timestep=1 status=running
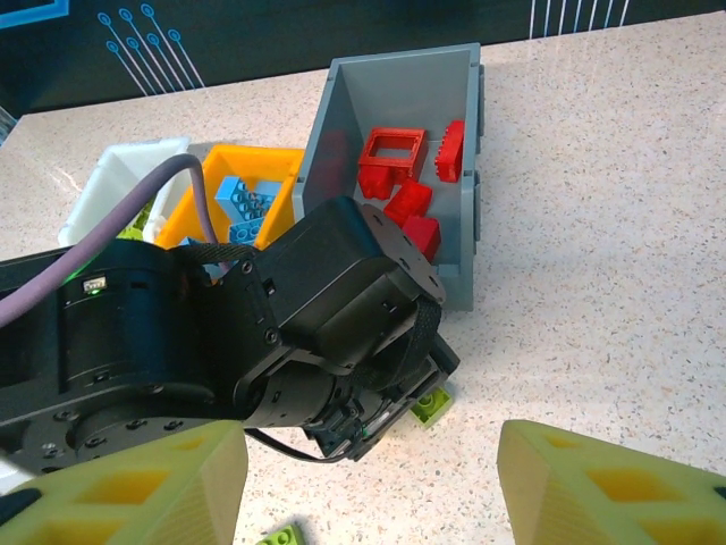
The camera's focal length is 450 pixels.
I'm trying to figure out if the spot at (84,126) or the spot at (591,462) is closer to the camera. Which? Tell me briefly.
The spot at (591,462) is the nearer one.
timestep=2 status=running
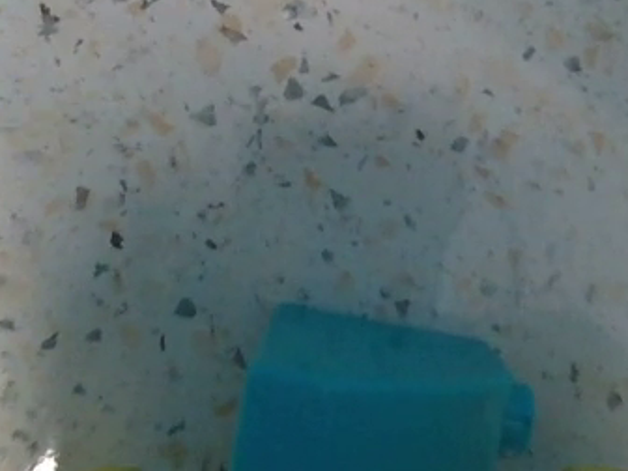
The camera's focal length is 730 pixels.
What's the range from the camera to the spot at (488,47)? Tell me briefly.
Depth: 9.3 cm.
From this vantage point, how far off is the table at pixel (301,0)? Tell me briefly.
Roughly 9.4 cm from the viewpoint.
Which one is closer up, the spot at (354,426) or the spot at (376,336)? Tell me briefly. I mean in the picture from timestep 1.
Going with the spot at (376,336).
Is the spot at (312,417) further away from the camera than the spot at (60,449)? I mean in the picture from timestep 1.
yes
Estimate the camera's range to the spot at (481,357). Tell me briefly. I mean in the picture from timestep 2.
Its depth is about 8.7 cm.
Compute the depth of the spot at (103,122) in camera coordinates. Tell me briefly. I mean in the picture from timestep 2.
Looks like 9.6 cm.
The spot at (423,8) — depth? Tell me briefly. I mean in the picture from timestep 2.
9.3 cm from the camera.
